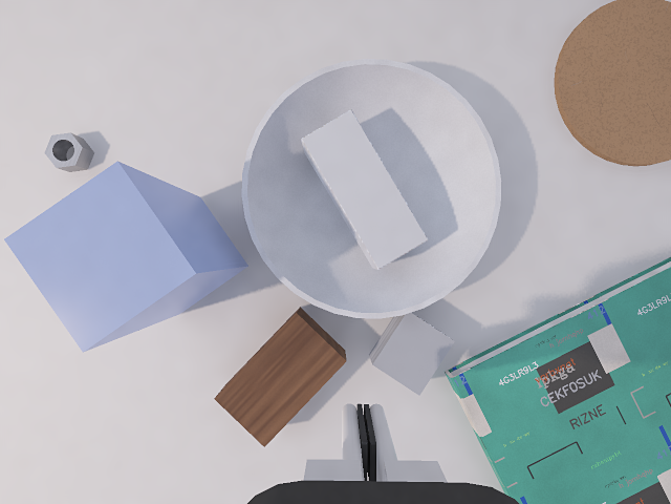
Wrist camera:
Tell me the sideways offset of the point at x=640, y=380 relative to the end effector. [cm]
About 16.6 centimetres to the right.
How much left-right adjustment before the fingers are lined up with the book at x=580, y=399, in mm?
130 millimetres to the right, more or less.
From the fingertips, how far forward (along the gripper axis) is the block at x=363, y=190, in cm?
3.0 centimetres or so.
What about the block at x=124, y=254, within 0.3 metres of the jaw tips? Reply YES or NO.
YES.
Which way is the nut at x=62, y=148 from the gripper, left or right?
Hmm, left.
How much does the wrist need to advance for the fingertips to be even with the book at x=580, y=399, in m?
Estimated 0.053 metres.
